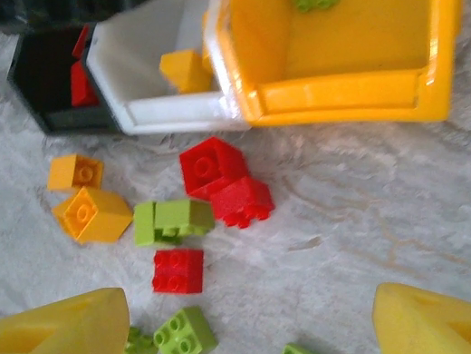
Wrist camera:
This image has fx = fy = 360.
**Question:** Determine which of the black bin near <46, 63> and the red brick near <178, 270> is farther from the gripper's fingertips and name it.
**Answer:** The black bin

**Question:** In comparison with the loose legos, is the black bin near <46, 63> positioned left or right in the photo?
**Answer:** Left

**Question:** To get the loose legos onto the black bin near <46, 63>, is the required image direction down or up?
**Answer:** Up

